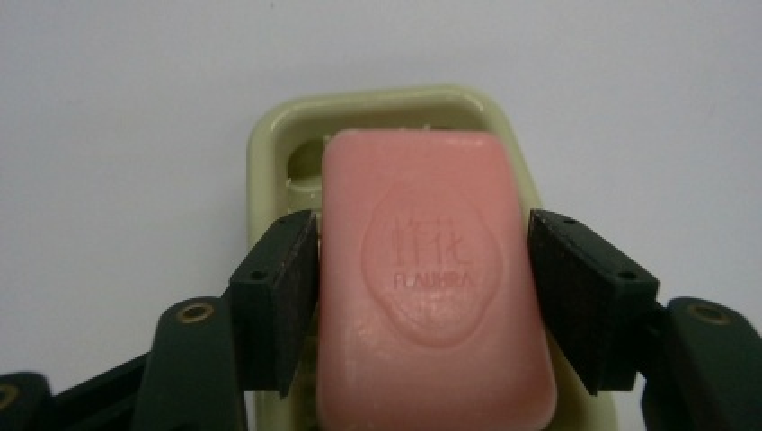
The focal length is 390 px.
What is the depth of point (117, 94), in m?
0.165
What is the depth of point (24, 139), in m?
0.154
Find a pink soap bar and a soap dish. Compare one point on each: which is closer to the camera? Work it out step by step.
Pink soap bar: at (432, 288), depth ≈ 7.5 cm
Soap dish: at (270, 153), depth ≈ 12.1 cm
Compare the depths: 7.5 < 12.1
Closer to the camera: pink soap bar
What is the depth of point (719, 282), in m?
0.141
